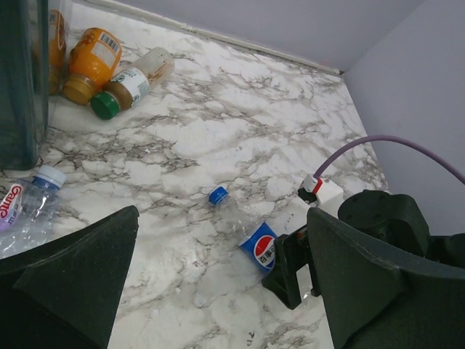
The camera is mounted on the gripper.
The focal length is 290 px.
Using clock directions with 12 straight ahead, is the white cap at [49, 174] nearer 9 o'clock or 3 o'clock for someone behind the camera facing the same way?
9 o'clock.

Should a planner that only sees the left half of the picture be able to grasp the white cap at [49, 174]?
Yes.

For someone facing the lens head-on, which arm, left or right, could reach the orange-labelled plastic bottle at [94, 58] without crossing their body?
Right.

